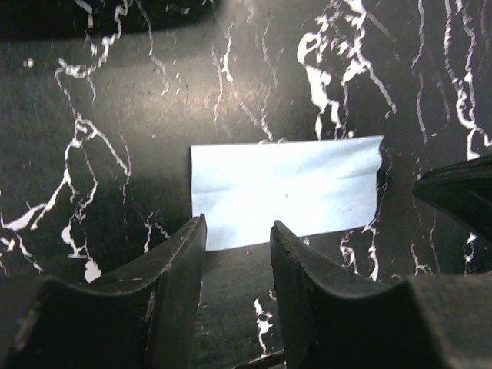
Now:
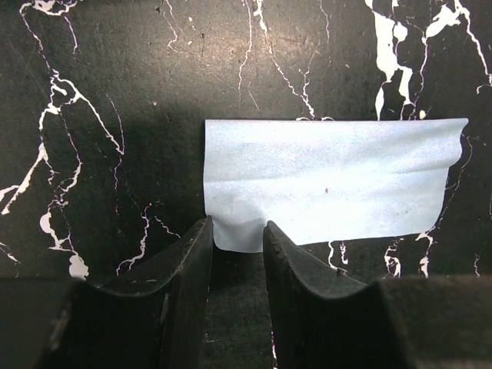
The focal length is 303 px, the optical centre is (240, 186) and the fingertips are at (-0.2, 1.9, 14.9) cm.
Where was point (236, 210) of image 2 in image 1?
[217, 214]
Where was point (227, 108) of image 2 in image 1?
[207, 137]
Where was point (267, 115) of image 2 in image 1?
[237, 140]
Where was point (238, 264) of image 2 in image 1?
[223, 260]
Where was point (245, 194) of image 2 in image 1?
[224, 201]
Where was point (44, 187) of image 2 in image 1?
[67, 204]
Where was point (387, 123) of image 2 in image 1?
[325, 142]
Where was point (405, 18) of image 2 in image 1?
[327, 69]
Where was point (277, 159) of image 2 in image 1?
[248, 173]
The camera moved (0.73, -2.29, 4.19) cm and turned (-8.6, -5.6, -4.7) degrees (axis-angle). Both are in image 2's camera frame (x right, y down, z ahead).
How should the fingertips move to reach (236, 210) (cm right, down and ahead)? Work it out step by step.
Same point in image 1: (217, 214)
Lens distortion: small
Without the rotation = (217, 214) rotated by (8.6, 5.6, 4.7) degrees = (246, 168)
Disparity in y = 168 - 210 = -42 px
Pixels from centre = 168 - 186 = -18 px
Depth = (focal length × move down - pixels from centre × move ahead) / disparity = (303 × (-2.29) - (-18) × 4.19) / (-42) = (-693.87 - (-75.42)) / (-42) = -618.45 / (-42) = 14.7 cm
Right of the camera = (x - centre x) × depth / focal length = (236 - 240) × 14.7 / 303 = -0.2 cm
Down from the camera = (y - centre y) × depth / focal length = (210 - 186) × 14.7 / 303 = 1.2 cm
Offset = (right, down, depth) - fingertips = (-0.2, 1.2, 14.7) - (-0.2, 1.9, 14.9) = (0.0, -0.7, -0.2) cm
Would closing now pinch that exact spot? yes
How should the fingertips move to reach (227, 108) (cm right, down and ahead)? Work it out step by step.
Same point in image 1: (207, 137)
Lens distortion: small
Without the rotation = (207, 137) rotated by (8.6, 5.6, 4.7) degrees = (242, 88)
Disparity in y = 88 - 108 = -20 px
Pixels from centre = 88 - 186 = -98 px
Depth = (focal length × move down - pixels from centre × move ahead) / disparity = (303 × (-2.29) - (-98) × 4.19) / (-20) = (-693.87 - (-410.62)) / (-20) = -283.25 / (-20) = 14.2 cm
Right of the camera = (x - centre x) × depth / focal length = (227 - 240) × 14.2 / 303 = -0.6 cm
Down from the camera = (y - centre y) × depth / focal length = (108 - 186) × 14.2 / 303 = -3.7 cm
Offset = (right, down, depth) - fingertips = (-0.6, -3.7, 14.2) - (-0.2, 1.9, 14.9) = (-0.4, -5.6, -0.7) cm
Would closing now pinch that exact spot? no
